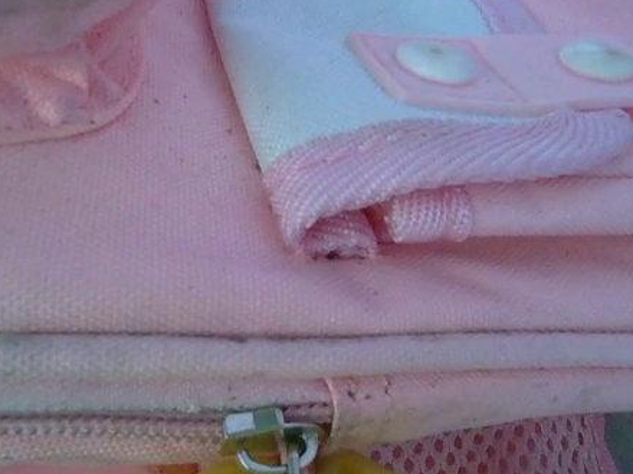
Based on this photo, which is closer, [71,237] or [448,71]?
[71,237]

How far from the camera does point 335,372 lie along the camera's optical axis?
7.2 cm

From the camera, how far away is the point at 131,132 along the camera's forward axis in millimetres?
82

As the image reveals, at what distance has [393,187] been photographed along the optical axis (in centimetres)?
7.6

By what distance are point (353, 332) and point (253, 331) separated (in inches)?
0.52

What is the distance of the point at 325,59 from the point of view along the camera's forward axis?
9.3cm

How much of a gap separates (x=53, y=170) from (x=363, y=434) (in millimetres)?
57

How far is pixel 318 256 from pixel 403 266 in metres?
0.012

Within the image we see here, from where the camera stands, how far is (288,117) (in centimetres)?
8.3

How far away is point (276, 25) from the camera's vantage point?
0.323 feet

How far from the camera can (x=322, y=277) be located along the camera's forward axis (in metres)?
0.076

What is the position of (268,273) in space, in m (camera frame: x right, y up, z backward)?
(-0.006, -0.005, -0.074)

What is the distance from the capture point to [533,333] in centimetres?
8.2

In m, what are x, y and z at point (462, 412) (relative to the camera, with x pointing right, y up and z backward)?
(0.021, -0.026, -0.082)

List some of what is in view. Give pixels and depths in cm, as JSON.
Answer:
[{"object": "silver slider", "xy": [256, 427], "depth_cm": 7.1}]
